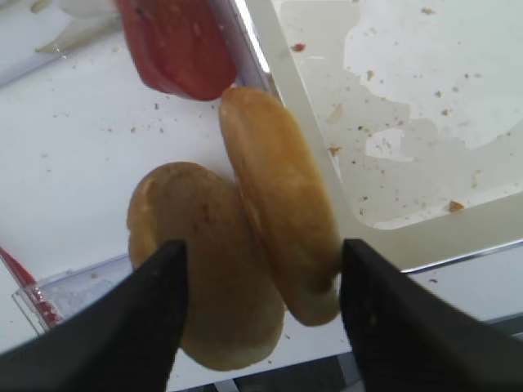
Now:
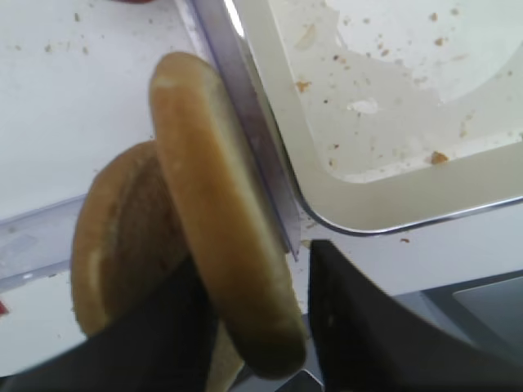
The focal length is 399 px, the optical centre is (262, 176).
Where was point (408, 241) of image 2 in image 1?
[436, 281]
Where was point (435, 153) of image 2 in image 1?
[452, 202]
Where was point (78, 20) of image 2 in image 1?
[157, 109]
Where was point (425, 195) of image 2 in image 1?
[445, 239]
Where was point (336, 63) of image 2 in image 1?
[360, 132]
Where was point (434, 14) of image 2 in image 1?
[438, 92]
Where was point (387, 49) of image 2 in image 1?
[402, 120]
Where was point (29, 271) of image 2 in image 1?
hidden
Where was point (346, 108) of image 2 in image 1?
[372, 166]
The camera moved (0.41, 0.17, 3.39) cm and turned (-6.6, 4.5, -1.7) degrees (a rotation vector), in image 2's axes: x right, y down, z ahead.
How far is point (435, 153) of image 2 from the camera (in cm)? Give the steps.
Same point in image 1: (452, 202)
Lens distortion: small
Without the rotation = (452, 202) rotated by (6.6, -4.5, 1.7) degrees = (414, 161)
Shift in x = 414 - 435 = -21 px
Pixels from centre = 414 - 262 = 152 px
Depth = (focal length * move right - pixels from centre * move ahead) / shift = (399 * 0.41 - 152 * 3.39) / (-21) = (163.59 - 515.28) / (-21) = -351.69 / (-21) = 16.7 cm
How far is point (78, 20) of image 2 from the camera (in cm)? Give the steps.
Same point in image 1: (157, 109)
Lens distortion: small
Without the rotation = (157, 109) rotated by (6.6, -4.5, 1.7) degrees = (122, 55)
Shift in x = 122 - 78 = 44 px
Pixels from centre = 122 - 262 = -140 px
Depth = (focal length * move right - pixels from centre * move ahead) / shift = (399 * 0.41 - (-140) * 3.39) / 44 = (163.59 - (-474.6)) / 44 = 638.19 / 44 = 14.5 cm
